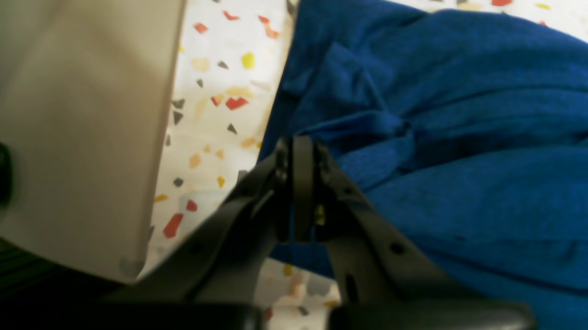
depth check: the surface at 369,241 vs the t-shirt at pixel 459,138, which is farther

t-shirt at pixel 459,138

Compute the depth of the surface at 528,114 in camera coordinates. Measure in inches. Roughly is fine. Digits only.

6

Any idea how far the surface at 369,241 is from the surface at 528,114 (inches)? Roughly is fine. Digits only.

6

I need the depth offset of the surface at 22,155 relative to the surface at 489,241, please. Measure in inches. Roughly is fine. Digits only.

2

